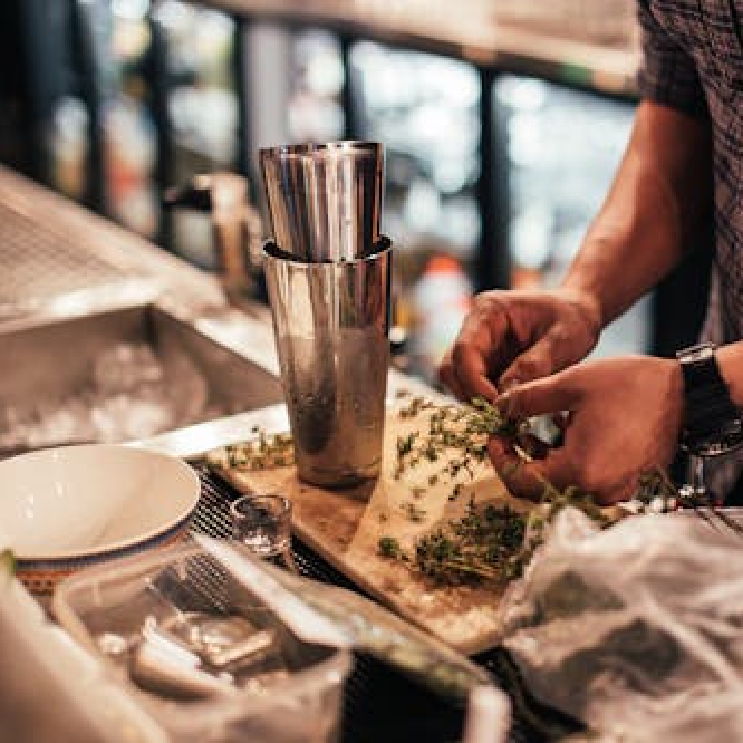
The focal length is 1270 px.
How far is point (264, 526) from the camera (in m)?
1.188
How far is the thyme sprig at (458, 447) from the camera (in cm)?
136.6
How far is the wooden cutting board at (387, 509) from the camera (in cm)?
126.9
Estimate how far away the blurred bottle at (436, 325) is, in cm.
384.6
